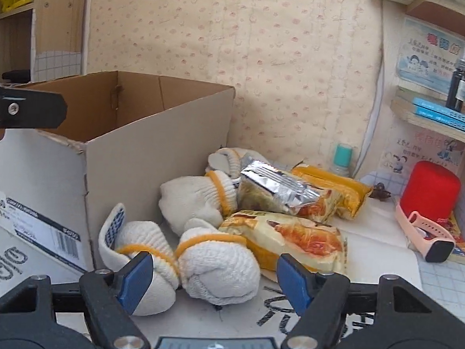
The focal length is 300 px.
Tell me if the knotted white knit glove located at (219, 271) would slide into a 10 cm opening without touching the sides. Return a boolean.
True
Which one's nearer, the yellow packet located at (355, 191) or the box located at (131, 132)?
The box is closer to the camera.
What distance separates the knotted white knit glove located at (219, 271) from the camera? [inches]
About 7.9 in from the camera.
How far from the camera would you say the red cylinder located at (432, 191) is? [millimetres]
About 299 mm from the camera.
